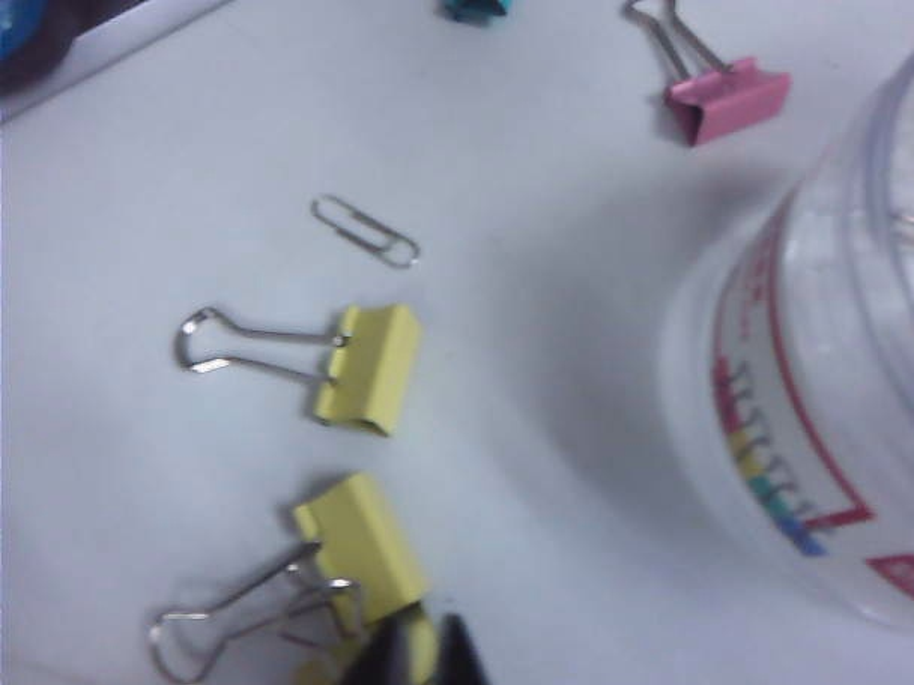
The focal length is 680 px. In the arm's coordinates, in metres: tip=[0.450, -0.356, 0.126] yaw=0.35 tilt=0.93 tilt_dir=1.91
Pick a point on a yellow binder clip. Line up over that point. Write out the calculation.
Yellow binder clip: pixel (376, 341)
Spot straight below the gripper: (438, 645)
Offset right in the picture ≈ -0.016 m
Offset up in the picture ≈ 0.056 m
Picture right, in the arm's axes = (cos(yaw), sin(yaw)) = (cos(0.35), sin(0.35)) = (0.939, 0.343)
Picture up, in the arm's axes = (-sin(yaw), cos(yaw)) = (-0.343, 0.939)
Move = offset right × picture right + offset up × picture up = -0.016 × (0.939, 0.343) + 0.056 × (-0.343, 0.939) = (-0.034, 0.047) m
Goal = tip + move = (0.450, -0.356) + (-0.034, 0.047) = (0.416, -0.309) m
Length of the move = √((-0.034)² + 0.047²) = 0.058 m
Already lined up (within 0.02 m)? 0.058 ≥ 0.02, so no
